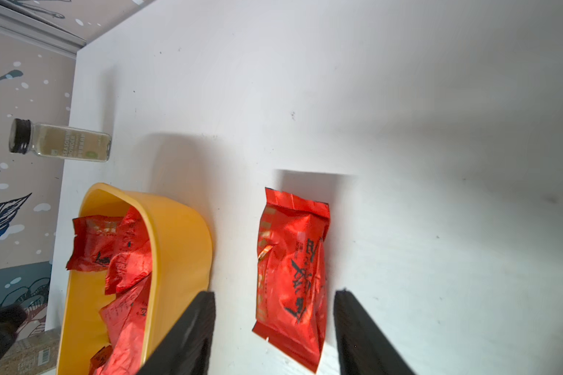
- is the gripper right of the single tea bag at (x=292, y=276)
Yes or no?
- no
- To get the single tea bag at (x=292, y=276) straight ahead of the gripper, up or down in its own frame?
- down
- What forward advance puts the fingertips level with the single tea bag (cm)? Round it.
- 5 centimetres
